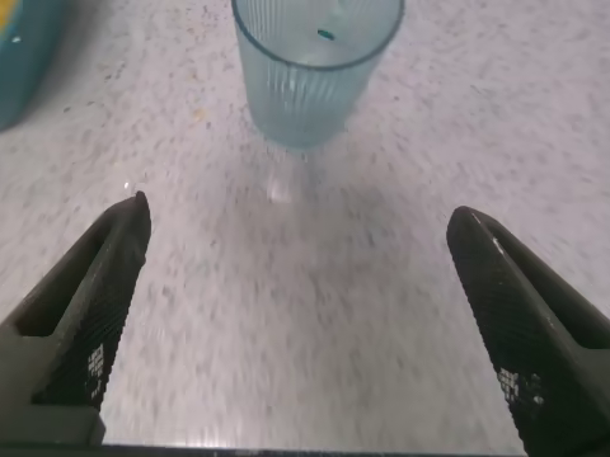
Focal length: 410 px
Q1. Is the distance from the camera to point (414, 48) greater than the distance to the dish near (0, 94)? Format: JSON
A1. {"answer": true}

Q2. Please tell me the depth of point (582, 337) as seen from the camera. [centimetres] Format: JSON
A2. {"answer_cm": 8.5}

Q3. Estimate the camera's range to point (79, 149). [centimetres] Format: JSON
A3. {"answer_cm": 27.9}

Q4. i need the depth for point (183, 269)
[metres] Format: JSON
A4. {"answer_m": 0.269}

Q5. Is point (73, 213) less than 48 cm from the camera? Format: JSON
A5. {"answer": true}

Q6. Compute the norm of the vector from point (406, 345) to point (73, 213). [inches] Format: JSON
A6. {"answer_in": 9.5}

